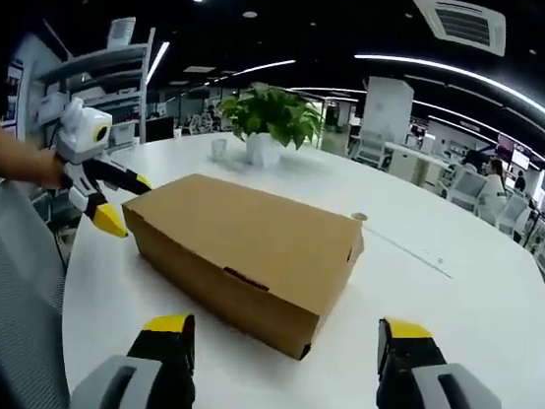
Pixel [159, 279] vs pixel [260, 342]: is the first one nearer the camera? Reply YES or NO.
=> NO.
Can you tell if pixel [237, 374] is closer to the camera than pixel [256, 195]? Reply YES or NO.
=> YES.
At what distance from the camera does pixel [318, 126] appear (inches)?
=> 28.2
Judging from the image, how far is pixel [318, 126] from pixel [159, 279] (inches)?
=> 27.2
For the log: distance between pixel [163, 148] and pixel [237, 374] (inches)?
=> 49.6
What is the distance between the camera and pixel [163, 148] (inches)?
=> 43.9
